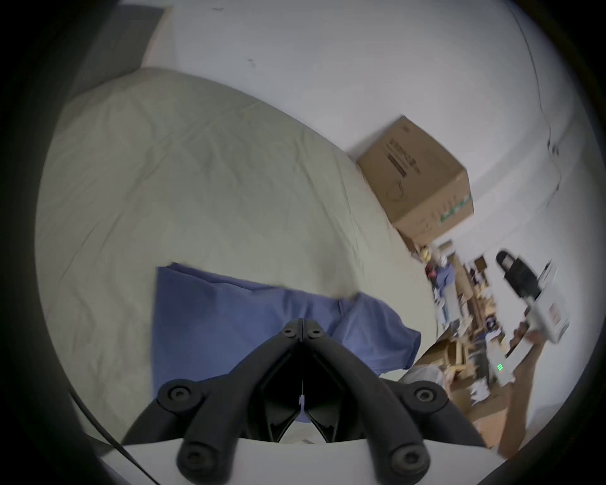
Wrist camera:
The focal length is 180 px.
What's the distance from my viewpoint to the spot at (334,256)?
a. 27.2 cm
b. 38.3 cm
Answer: b
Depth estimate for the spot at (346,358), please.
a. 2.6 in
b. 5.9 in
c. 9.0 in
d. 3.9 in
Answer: a
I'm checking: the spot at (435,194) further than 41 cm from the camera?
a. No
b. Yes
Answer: b
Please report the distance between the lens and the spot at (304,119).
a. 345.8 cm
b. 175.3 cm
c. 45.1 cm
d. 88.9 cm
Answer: d
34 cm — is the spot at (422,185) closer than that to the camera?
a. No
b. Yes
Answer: a
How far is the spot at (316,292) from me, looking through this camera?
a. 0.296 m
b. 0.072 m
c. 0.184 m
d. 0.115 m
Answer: a
